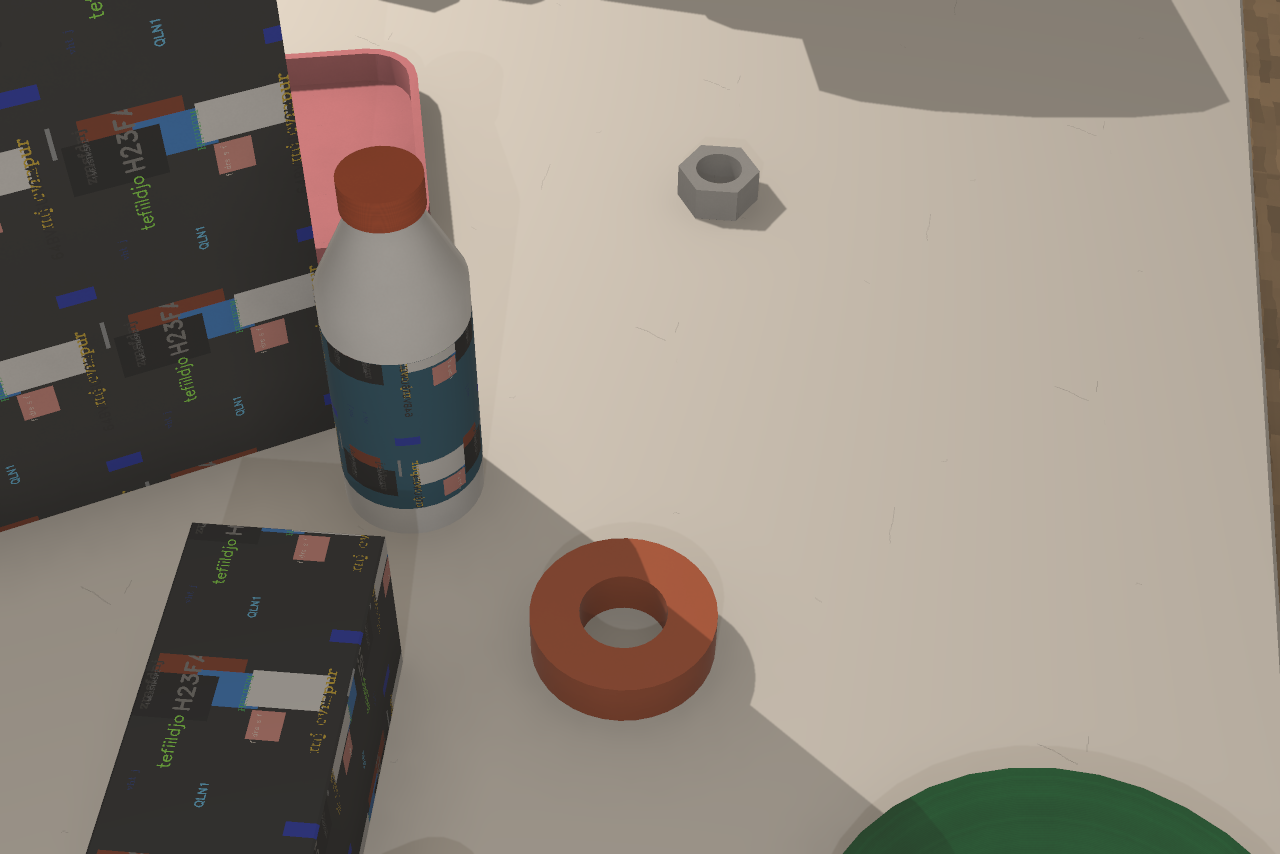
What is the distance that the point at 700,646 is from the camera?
647 millimetres

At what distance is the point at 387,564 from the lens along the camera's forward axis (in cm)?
61.8

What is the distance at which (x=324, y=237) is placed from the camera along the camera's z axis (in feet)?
2.672

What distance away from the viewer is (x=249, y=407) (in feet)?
2.335

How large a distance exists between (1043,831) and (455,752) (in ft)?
0.663

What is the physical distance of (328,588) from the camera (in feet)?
1.948

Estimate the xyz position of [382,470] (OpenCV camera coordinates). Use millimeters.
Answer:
(-96, 16, 678)

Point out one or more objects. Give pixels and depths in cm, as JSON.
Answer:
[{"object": "bottle", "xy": [399, 349], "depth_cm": 63.1}, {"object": "nut", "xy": [718, 182], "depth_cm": 84.8}]

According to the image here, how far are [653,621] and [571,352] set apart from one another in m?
0.144

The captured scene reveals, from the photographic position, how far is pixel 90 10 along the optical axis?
565 millimetres

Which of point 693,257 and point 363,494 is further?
point 693,257

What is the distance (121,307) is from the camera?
0.651 m

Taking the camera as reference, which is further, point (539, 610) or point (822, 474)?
point (822, 474)

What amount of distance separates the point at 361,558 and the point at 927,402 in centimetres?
26.6

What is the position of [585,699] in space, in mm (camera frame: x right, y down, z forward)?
(-19, 96, 643)

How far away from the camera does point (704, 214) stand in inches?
32.63

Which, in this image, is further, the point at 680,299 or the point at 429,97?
the point at 429,97

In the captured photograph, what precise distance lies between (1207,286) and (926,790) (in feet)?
1.020
